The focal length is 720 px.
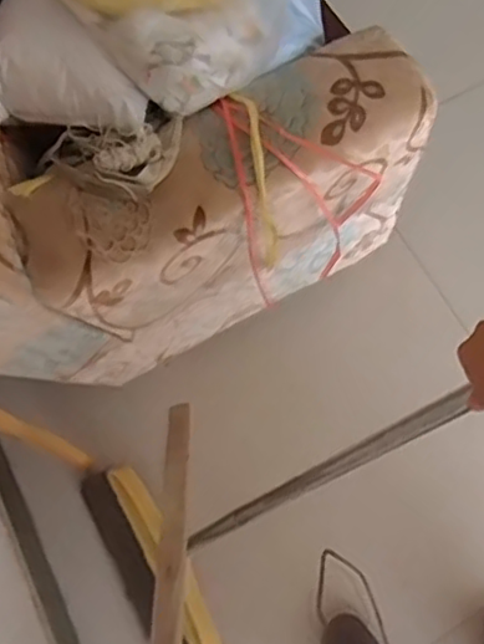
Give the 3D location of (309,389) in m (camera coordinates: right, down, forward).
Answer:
(0.138, 0.134, 1.485)

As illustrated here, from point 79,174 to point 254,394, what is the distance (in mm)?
783

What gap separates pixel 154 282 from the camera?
0.85 m

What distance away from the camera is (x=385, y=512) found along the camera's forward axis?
1.24 meters

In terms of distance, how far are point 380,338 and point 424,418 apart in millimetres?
796

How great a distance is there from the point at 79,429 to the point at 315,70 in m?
0.77

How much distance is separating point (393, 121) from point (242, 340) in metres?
0.71

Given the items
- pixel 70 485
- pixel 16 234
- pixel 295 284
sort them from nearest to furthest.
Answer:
pixel 16 234 < pixel 295 284 < pixel 70 485

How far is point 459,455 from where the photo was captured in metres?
1.20

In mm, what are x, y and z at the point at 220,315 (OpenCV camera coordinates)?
(-30, -13, 1129)

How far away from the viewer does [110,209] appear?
2.602 feet

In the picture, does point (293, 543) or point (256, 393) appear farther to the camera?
point (256, 393)

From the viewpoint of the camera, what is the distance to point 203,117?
0.82 meters

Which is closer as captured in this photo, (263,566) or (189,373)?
(263,566)

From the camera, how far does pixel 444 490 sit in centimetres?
121.5

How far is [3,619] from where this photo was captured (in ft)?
3.19

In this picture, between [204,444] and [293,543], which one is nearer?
[293,543]

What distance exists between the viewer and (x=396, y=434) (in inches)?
26.38

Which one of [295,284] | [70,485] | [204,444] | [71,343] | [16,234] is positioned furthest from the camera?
[204,444]

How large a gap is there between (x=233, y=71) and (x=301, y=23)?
12.1 cm

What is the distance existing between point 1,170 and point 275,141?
301 mm

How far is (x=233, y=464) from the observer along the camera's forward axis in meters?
1.48

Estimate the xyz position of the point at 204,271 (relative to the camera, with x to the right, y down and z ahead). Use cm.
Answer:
(-4.5, -6.4, 90.7)
